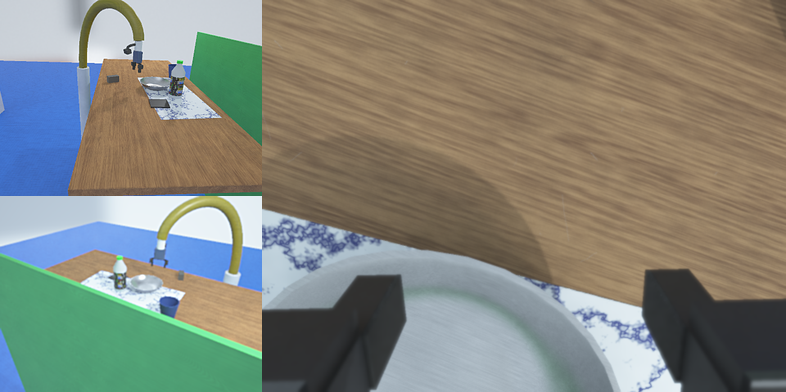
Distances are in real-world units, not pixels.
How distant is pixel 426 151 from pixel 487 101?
1.51 inches

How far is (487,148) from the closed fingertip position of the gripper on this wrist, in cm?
10.4

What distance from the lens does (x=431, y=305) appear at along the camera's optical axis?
215mm

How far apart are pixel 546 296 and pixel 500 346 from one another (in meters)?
0.069

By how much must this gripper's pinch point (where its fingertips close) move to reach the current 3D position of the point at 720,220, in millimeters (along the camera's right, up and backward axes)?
(97, 14, -95)

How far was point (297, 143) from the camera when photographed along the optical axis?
0.200 m

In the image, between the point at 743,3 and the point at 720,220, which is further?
the point at 720,220

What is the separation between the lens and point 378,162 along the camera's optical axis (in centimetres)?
20.1

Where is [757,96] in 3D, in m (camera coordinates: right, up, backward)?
(0.106, 0.046, -0.187)

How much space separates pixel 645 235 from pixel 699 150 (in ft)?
0.159

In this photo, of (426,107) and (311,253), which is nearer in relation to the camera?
(426,107)

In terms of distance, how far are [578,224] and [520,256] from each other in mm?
35

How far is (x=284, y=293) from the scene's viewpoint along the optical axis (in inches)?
6.83

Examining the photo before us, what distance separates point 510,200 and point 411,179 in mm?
50

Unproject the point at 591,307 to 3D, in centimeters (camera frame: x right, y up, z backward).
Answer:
(3.6, -5.9, -21.7)

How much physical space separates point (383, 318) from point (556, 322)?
0.382 ft

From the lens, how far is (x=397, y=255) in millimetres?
167

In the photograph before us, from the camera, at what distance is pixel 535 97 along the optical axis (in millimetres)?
191

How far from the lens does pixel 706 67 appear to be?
7.27 inches

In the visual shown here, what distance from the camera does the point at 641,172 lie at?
19.8 cm

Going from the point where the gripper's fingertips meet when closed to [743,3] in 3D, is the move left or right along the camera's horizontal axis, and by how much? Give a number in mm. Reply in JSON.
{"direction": "right", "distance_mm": 95}

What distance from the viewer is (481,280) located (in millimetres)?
195

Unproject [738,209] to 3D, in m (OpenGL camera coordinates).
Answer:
(0.105, -0.007, -0.201)
